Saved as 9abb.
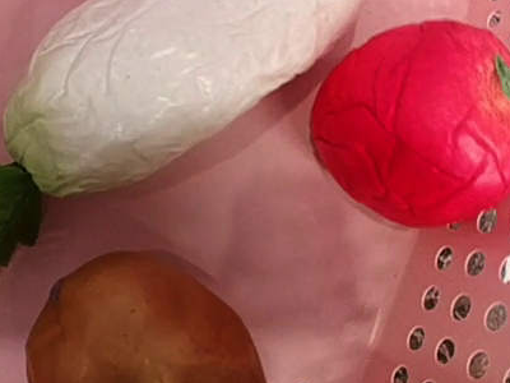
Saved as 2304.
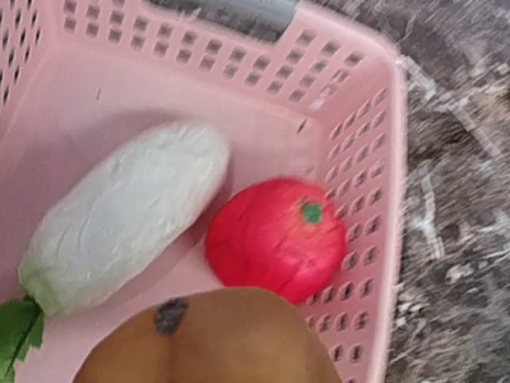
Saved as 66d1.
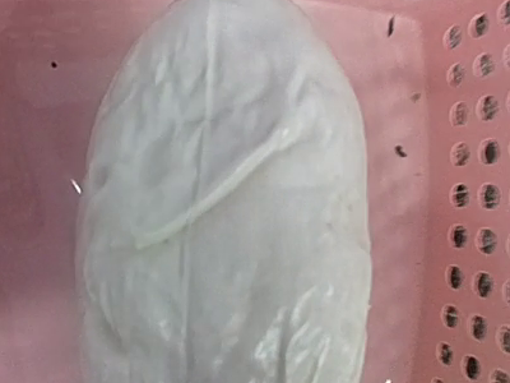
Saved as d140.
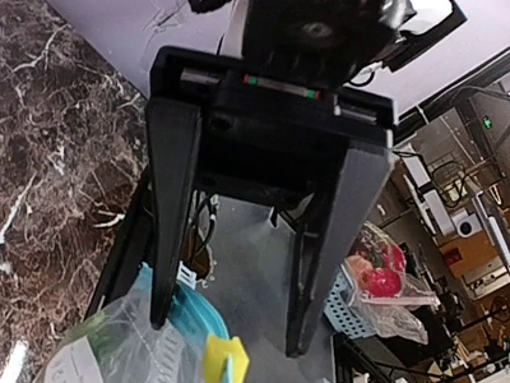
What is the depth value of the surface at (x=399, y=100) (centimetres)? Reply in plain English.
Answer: Maybe 76.0 centimetres.
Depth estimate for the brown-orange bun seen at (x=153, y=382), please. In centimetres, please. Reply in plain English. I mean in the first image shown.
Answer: The brown-orange bun seen at (x=153, y=382) sits about 8.8 centimetres away.
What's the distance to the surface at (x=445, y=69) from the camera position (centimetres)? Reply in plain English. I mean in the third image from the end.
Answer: It's roughly 36.9 centimetres from the lens.
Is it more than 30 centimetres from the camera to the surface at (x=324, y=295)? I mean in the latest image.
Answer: no
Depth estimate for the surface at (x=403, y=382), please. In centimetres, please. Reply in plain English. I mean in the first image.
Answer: Estimated at 13.6 centimetres.
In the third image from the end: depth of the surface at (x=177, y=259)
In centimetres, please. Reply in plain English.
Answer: 23.2 centimetres.
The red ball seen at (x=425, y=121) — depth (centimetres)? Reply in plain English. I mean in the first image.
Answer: Estimated at 10.2 centimetres.
